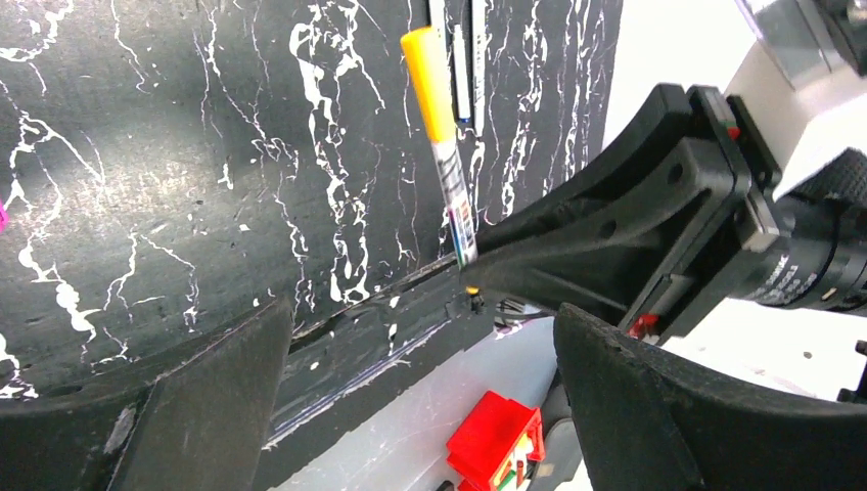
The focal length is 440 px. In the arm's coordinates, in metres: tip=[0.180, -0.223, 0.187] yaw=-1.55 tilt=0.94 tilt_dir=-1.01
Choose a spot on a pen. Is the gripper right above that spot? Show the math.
Pen: at (422, 46)
Where the gripper would land: (191, 197)
Error right in the image ≈ 0.027 m
Error up in the image ≈ 0.079 m
Image right, in the arm's axes = (cos(yaw), sin(yaw)) = (cos(-1.55), sin(-1.55)) = (0.021, -1.000)
Image up, in the arm's axes = (-sin(yaw), cos(yaw)) = (1.000, 0.021)
Move = error right · image right + error up · image up = 0.027 · (0.021, -1.000) + 0.079 · (1.000, 0.021) = (0.080, -0.025) m
Goal = tip + move = (0.180, -0.223) + (0.080, -0.025) = (0.260, -0.248) m
Distance to move = √(0.080² + (-0.025)²) = 0.084 m
Lined up (within 0.02 m)? 0.084 ≥ 0.02, so no
